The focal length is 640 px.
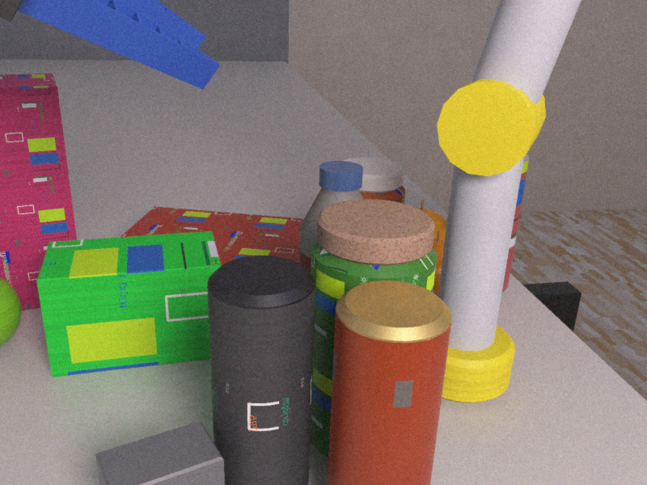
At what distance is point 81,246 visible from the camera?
1.554 feet

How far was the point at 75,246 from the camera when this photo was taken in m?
0.47

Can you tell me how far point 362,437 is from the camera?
0.961ft

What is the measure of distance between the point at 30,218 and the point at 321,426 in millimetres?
300

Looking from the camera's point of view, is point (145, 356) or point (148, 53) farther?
point (145, 356)

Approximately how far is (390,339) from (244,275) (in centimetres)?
8.3

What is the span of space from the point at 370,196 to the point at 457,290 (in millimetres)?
134

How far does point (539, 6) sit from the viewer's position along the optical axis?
34.6 centimetres

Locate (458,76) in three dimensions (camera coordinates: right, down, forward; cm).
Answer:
(59.7, -73.2, 280.8)

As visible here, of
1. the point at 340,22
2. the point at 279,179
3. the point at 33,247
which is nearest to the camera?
the point at 33,247

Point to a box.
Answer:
[126,301]

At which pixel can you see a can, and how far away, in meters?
(262, 369), 0.305 meters

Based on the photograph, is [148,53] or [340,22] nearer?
[148,53]

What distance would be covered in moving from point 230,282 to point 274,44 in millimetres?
1834

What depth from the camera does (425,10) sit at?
2674 mm

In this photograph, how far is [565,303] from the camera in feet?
5.98

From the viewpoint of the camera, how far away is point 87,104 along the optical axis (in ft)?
4.34

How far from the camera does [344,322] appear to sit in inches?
11.07

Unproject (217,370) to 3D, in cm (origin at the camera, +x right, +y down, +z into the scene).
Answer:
(-5.2, 6.4, 31.6)
